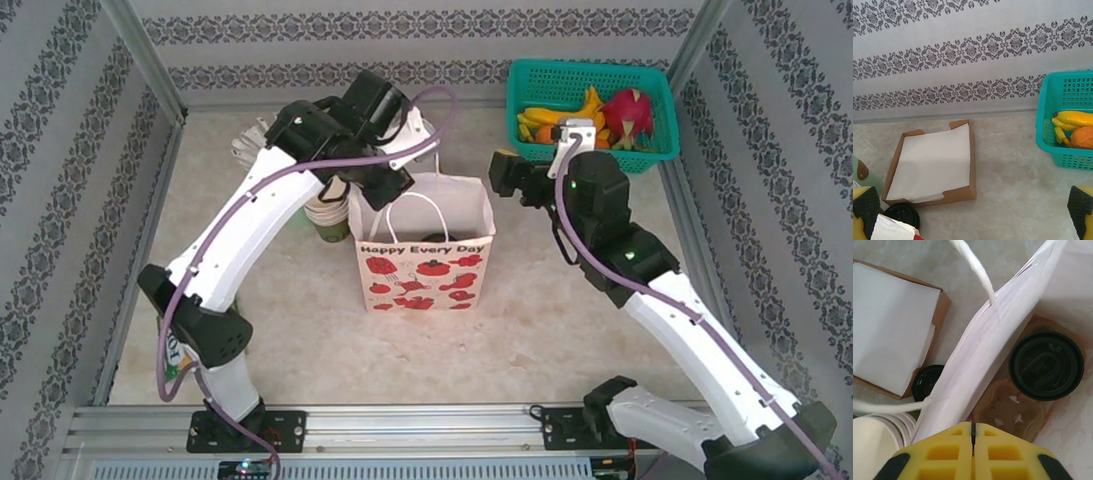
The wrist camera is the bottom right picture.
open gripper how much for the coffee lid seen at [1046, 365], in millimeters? 86 millimeters
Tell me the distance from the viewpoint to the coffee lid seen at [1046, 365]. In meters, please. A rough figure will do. 0.24 meters
